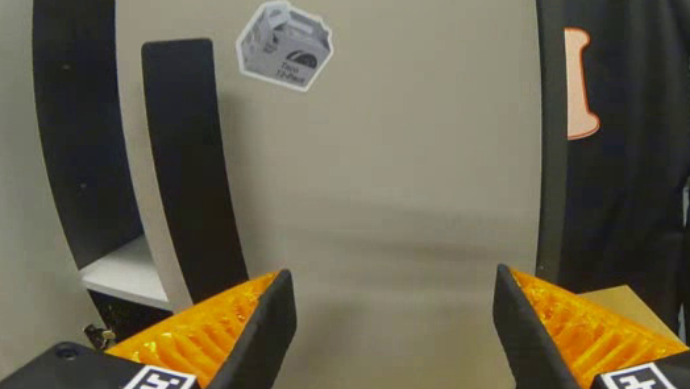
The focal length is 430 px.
Operator: So how far away from us is point [107, 230] in this picture, in centimeters? Answer in JSON.
Robot: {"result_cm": 51.9}
Operator: So how far away from us is point [526, 232] in this picture, in centimeters? Answer in JSON.
Robot: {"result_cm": 27.5}
Operator: So how far away from us is point [533, 132] in this picture, in centimeters? Answer in JSON.
Robot: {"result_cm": 24.8}
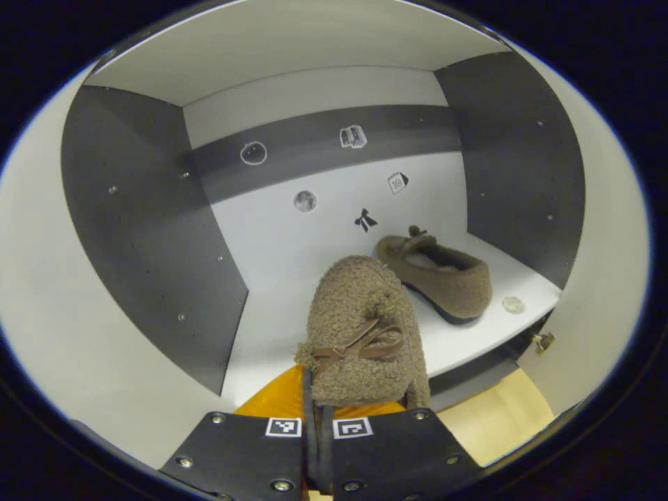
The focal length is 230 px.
Operator: So how far away from us is point [165, 265] in this picture, in centimeters? Answer in JSON.
Robot: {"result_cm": 18.5}
Operator: So how far away from us is point [223, 349] in this picture, in centimeters? Answer in JSON.
Robot: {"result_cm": 24.7}
Operator: So how far away from us is point [184, 387] in this picture, in centimeters? Answer in JSON.
Robot: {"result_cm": 12.4}
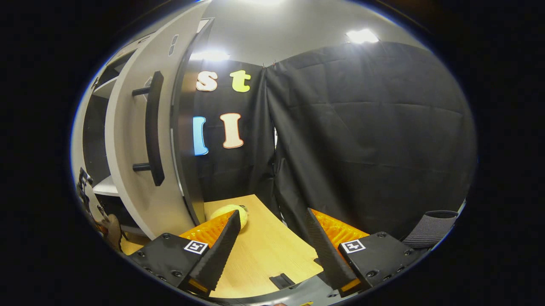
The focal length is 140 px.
Operator: So how far away from us is point [272, 109] in this picture, in centimeters? Answer in JSON.
Robot: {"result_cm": 105.5}
Operator: So how far away from us is point [265, 149] in this picture, in centimeters? Answer in JSON.
Robot: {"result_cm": 111.4}
Operator: So how far away from us is point [237, 182] in this picture, in centimeters? Answer in JSON.
Robot: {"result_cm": 106.7}
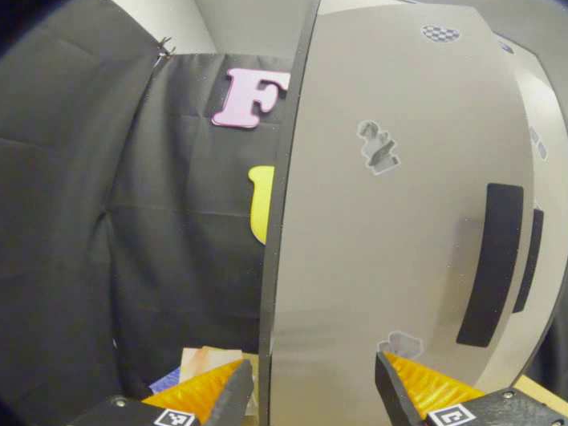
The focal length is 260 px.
Operator: So how far away from us is point [307, 119] in this picture, in centimeters? Answer in JSON.
Robot: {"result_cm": 28.8}
Operator: So how far away from us is point [461, 391] in this picture, in centimeters? Answer in JSON.
Robot: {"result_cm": 6.4}
Operator: So how far away from us is point [330, 192] in this picture, in centimeters? Answer in JSON.
Robot: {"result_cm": 27.4}
